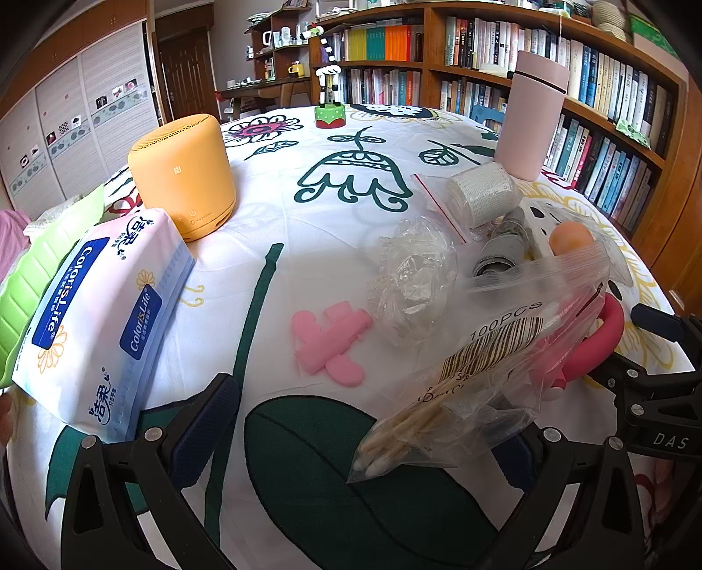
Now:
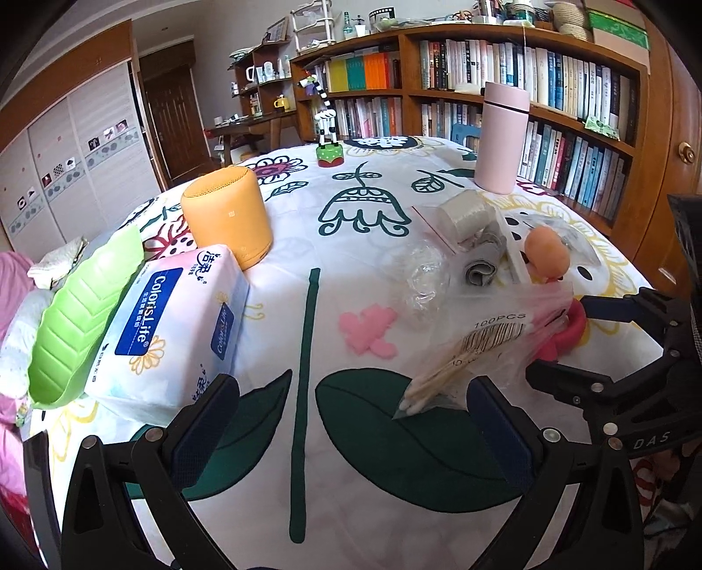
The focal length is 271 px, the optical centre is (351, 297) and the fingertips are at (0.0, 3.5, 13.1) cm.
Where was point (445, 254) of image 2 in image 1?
[452, 241]
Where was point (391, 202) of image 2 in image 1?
[391, 170]
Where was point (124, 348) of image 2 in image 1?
[38, 336]
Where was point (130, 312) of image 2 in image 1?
[53, 290]
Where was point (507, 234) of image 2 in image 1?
[534, 225]
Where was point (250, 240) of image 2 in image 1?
[202, 203]
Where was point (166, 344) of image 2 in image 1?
[67, 339]
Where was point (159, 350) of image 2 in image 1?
[60, 346]
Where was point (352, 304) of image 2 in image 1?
[314, 299]
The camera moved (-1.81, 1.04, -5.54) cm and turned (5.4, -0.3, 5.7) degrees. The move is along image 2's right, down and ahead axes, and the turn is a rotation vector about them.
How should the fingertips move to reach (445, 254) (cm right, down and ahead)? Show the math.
In image 1: (452, 241)
Lens distortion: small
Corrected for the turn = (452, 241) rotated by (-5.4, 0.3, -5.7) degrees = (447, 257)
Disparity in y = 257 - 254 = 3 px, too small to triangulate
Depth ≈ 22.7 cm
Right of the camera ≈ 8.2 cm
Down from the camera ≈ -3.8 cm
Offset = (right, down, depth) - fingertips = (8.2, -3.8, 22.7) - (0.0, 3.5, 13.1) = (8.2, -7.3, 9.6) cm
Between the fingers? no
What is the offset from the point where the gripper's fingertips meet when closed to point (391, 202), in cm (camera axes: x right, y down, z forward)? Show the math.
In image 1: (391, 170)
Lens distortion: too large to triangulate
Depth ≈ 29.8 cm
Right of the camera ≈ 4.6 cm
Down from the camera ≈ -11.0 cm
Offset = (right, down, depth) - fingertips = (4.6, -11.0, 29.8) - (0.0, 3.5, 13.1) = (4.6, -14.5, 16.7) cm
Between the fingers? no
